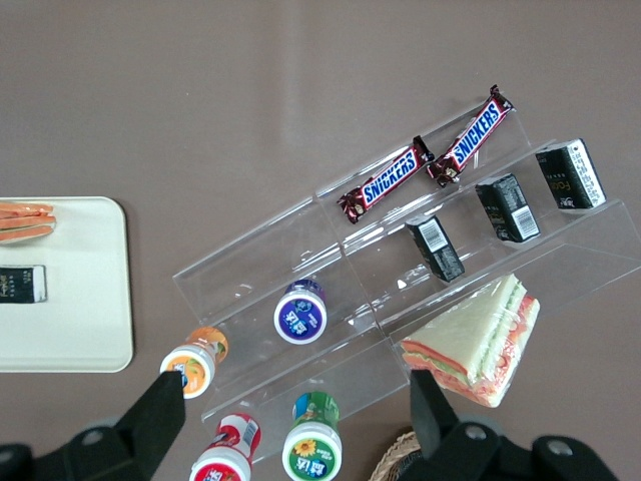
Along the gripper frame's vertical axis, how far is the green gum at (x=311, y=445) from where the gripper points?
6.2 inches down
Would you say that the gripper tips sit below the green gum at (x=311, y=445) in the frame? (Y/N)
N
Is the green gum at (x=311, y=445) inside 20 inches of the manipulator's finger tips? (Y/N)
Y
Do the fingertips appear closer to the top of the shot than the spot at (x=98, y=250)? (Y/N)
N
